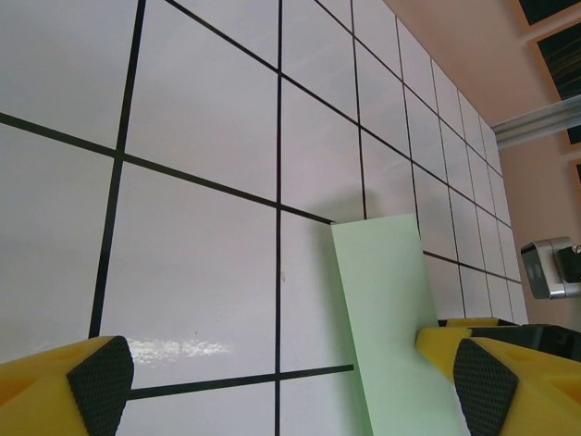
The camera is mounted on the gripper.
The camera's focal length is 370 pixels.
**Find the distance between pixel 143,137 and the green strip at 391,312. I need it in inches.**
About 7.3 inches.

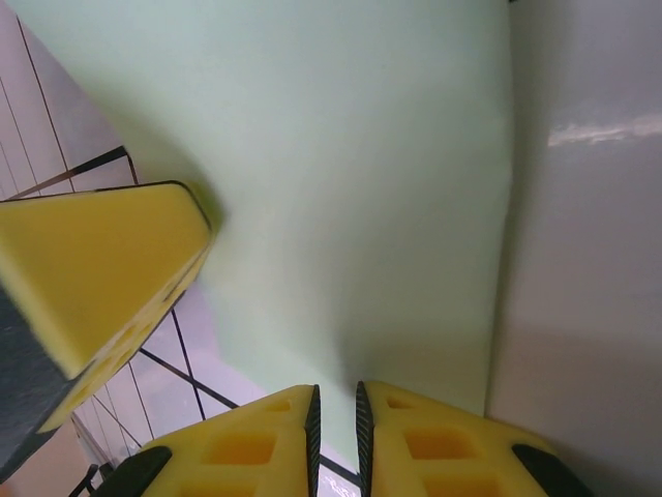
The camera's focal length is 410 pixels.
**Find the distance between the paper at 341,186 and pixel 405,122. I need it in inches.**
About 0.8 inches.

